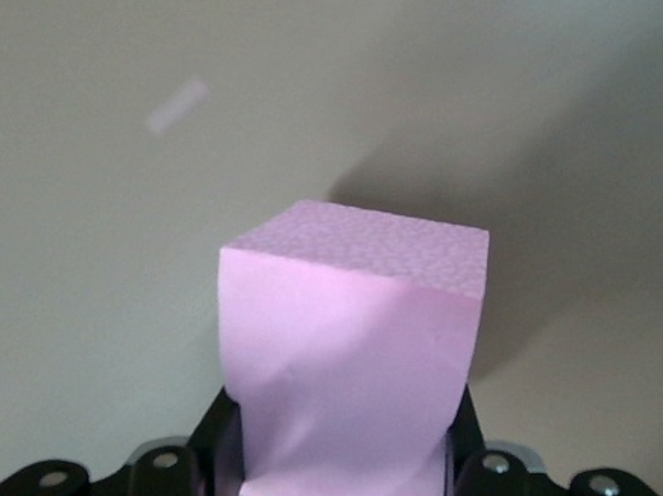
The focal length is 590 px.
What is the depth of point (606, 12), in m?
0.197
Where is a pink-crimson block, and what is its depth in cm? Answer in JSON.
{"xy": [352, 305], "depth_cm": 12.7}
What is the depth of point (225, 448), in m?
0.131
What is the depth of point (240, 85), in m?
0.206
